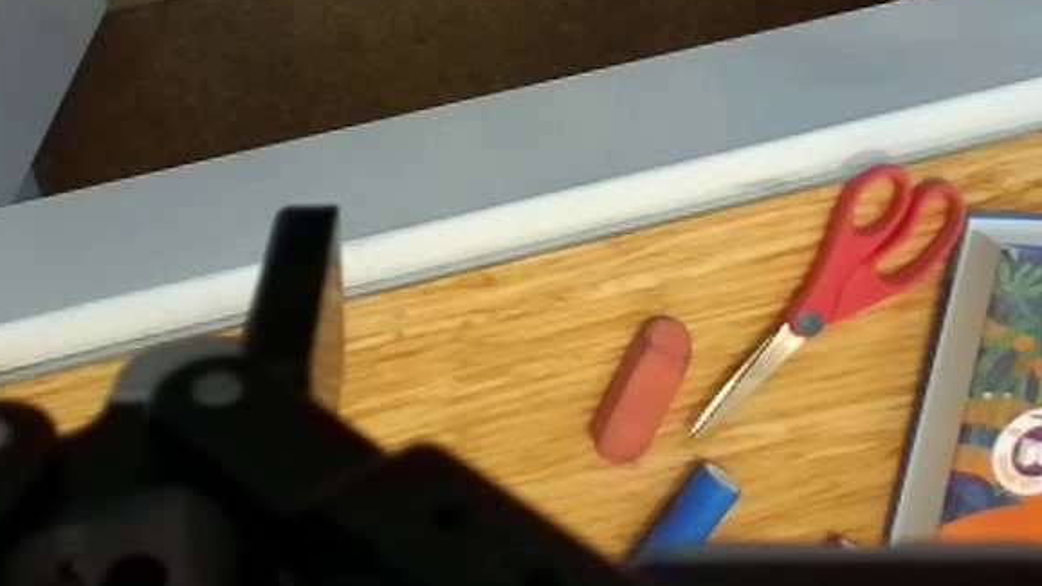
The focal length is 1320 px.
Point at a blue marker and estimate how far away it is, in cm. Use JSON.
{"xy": [705, 496], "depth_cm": 51.4}
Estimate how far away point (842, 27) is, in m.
0.63
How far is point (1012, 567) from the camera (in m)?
0.10
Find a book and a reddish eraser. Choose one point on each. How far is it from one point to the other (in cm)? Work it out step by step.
Book: at (1019, 473), depth ≈ 50.8 cm
Reddish eraser: at (649, 374), depth ≈ 49.6 cm
Difference in the image plane ≈ 14.9 cm
Depth difference = 50.8 − 49.6 = 1.2 cm
Straight-line distance = √(difference in the image plane² + depth difference²) = √(14.9² + 1.2²) = 14.9 cm
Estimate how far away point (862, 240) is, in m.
0.50
